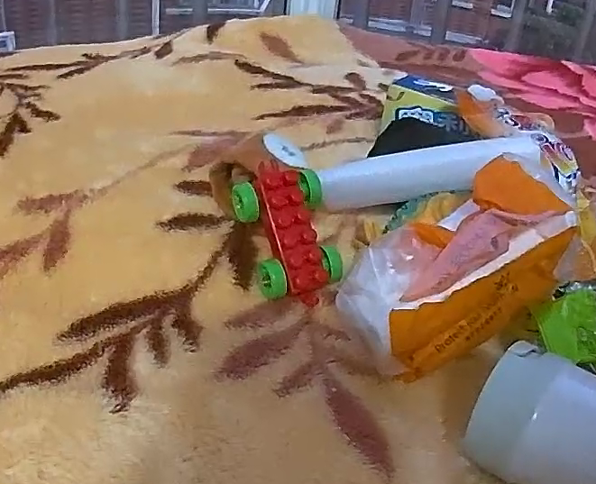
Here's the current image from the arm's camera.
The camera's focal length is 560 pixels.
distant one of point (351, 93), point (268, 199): point (351, 93)
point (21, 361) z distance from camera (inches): 8
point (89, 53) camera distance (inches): 22
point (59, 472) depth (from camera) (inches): 6
